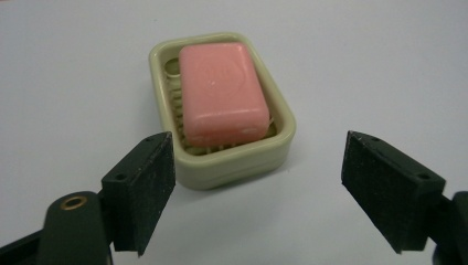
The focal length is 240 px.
Wider than 0.091 m? I mean the pink soap seen at 223,93. True or false? false
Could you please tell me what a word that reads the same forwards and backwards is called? A word that reads the same in both directions is called a palindrome.
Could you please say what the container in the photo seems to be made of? Hard plastic, it seems
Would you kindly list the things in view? Pink soap, soap dish, black gripper fingers, white surface
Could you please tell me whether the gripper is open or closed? The gripper is open, with a wide gap between its fingers.
Please tell me the depth of the pale green dish seen at 278,146 as seen from the camera. about 0.148 m
